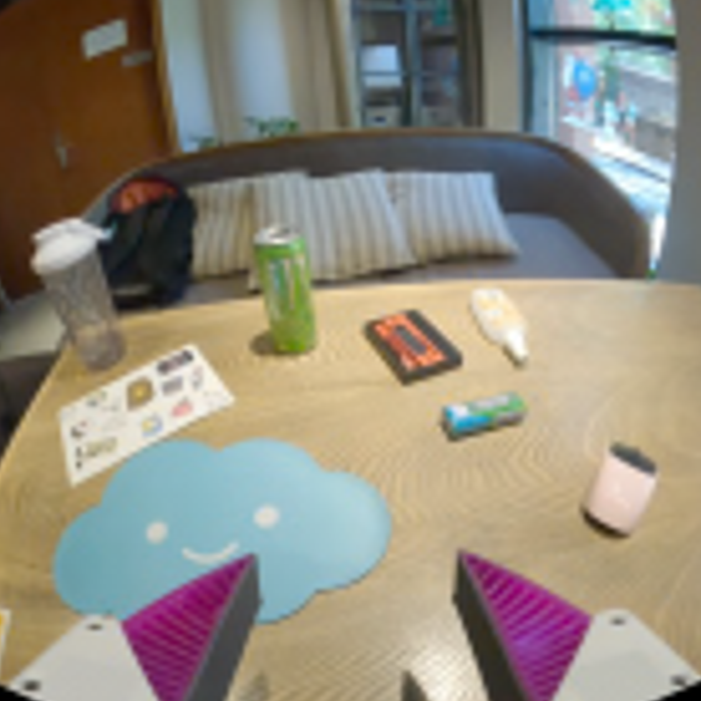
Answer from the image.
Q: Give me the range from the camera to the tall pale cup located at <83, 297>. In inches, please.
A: 19.9 in.
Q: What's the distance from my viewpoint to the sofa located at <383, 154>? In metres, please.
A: 1.432 m.
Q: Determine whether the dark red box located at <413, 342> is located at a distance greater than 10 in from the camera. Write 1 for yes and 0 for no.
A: 1
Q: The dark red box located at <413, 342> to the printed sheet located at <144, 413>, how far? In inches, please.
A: 13.2 in.
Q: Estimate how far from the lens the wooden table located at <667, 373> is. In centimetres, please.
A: 47.5 cm.
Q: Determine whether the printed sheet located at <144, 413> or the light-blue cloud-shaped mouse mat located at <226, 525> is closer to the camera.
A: The light-blue cloud-shaped mouse mat.
